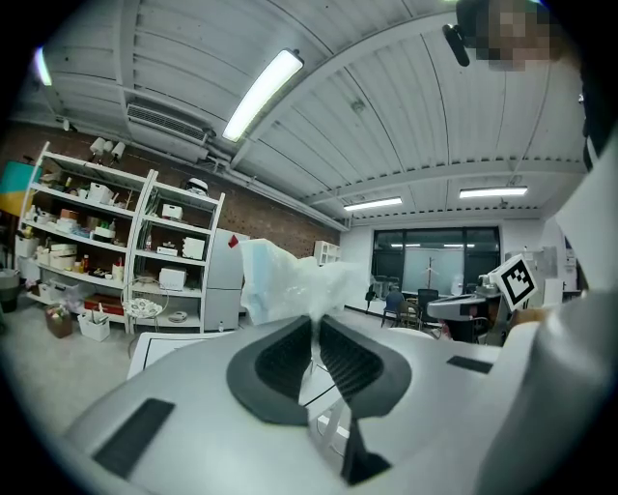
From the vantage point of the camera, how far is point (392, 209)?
352.3cm

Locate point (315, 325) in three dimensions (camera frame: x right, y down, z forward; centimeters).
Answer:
(0.2, 5.4, 9.3)

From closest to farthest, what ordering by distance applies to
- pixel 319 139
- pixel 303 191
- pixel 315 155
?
pixel 319 139 → pixel 315 155 → pixel 303 191

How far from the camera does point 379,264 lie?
13.941 feet

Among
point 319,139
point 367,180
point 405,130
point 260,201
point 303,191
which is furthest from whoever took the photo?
point 303,191

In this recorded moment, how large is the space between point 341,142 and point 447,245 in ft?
12.242

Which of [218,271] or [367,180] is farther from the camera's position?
[367,180]

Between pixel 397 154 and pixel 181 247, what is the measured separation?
3544 mm

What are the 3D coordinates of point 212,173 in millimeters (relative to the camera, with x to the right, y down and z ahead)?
(-1750, -1273, 2105)

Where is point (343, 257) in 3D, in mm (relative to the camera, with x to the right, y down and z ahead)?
(1009, 382, 4775)

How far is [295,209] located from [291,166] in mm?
1195

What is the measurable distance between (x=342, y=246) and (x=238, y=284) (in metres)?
3.612

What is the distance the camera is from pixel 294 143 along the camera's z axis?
6.174ft

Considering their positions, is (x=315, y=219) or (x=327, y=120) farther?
(x=315, y=219)

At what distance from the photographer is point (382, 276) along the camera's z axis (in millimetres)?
4121

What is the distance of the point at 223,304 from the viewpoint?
1851 millimetres

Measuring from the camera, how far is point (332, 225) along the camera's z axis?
437.1cm

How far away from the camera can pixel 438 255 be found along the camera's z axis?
3187 millimetres

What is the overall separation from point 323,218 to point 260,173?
1944mm

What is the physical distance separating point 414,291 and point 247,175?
16.570 feet

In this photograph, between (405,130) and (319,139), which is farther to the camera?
(319,139)

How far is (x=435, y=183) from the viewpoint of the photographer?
2.075 meters

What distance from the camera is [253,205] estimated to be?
2.808 meters
